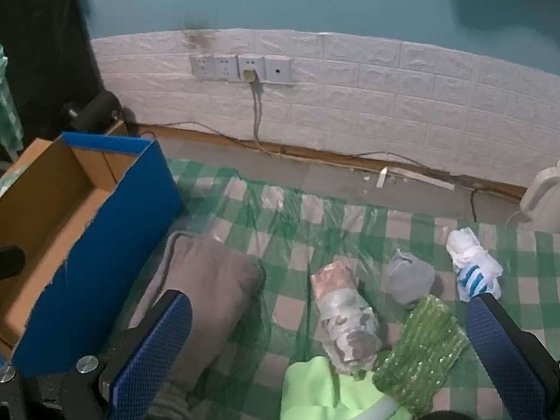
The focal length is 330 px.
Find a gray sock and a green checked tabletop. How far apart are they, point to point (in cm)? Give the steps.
Gray sock: pixel (409, 277), depth ≈ 32.0 cm
Green checked tabletop: pixel (558, 285), depth ≈ 34.4 cm
Offset across the image ≈ 21.7 cm
Depth offset = 34.4 − 32.0 = 2.4 cm
Straight-line distance = √(offset across the image² + depth offset²) = √(21.7² + 2.4²) = 21.8 cm
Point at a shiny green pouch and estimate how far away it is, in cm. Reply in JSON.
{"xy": [420, 355], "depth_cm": 28.4}
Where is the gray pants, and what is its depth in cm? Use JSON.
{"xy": [201, 285], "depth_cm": 30.2}
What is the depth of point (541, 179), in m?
0.680
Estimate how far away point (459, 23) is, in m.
0.651
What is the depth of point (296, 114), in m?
0.973
